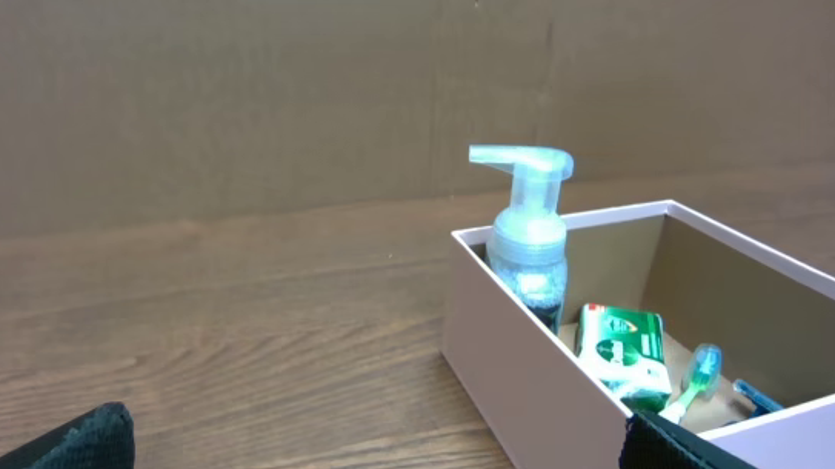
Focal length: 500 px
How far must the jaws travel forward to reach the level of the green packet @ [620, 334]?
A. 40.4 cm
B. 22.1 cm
B. 22.1 cm
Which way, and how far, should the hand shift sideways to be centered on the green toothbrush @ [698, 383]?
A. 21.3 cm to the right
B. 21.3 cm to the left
A. 21.3 cm to the right
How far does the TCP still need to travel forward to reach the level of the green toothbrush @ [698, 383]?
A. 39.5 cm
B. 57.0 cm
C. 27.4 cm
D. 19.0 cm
D. 19.0 cm
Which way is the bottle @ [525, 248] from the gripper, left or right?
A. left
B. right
B. right
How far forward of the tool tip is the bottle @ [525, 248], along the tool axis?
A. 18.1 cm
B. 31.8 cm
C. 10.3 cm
A. 18.1 cm
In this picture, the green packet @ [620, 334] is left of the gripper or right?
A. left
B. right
B. right
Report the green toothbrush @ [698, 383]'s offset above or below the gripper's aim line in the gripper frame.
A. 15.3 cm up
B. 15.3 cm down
B. 15.3 cm down
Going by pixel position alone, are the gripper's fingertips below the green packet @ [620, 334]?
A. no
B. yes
B. yes
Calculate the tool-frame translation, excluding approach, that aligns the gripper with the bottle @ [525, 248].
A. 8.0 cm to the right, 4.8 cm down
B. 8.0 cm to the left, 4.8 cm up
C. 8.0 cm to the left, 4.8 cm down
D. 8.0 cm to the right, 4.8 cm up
A. 8.0 cm to the right, 4.8 cm down
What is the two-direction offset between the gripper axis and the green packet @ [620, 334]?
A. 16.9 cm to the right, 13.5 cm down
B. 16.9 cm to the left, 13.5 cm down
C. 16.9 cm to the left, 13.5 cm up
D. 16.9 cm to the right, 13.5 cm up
A. 16.9 cm to the right, 13.5 cm down
